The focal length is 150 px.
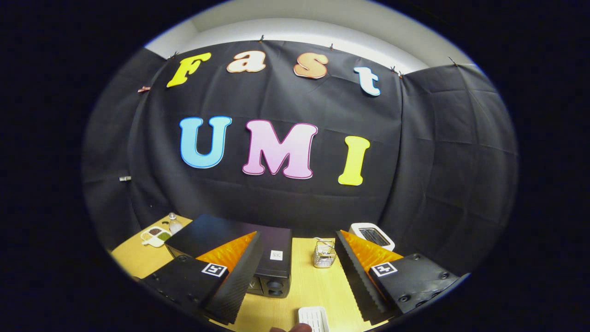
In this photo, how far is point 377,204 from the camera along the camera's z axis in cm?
85.1

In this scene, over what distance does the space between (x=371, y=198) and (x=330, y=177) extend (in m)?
0.322

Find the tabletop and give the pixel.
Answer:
(318, 286)

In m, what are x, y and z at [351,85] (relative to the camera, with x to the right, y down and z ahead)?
(0.315, -0.595, 0.724)

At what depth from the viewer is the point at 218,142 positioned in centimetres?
66.8

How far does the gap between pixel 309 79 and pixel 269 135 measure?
1.424 feet

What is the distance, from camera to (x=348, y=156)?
77.5cm

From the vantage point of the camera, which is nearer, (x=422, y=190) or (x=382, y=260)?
(x=382, y=260)

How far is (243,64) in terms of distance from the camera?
601 millimetres

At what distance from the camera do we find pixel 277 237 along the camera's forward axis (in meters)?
0.381

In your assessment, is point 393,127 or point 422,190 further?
point 393,127

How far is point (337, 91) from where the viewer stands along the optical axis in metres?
0.717

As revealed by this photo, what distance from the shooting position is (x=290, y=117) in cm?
70.5

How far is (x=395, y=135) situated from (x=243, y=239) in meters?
1.018

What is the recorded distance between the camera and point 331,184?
2.561ft

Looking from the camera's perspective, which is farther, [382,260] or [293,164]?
[293,164]

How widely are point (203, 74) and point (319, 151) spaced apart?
88.6cm

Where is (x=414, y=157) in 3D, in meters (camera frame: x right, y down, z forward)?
(0.699, -0.105, 0.722)
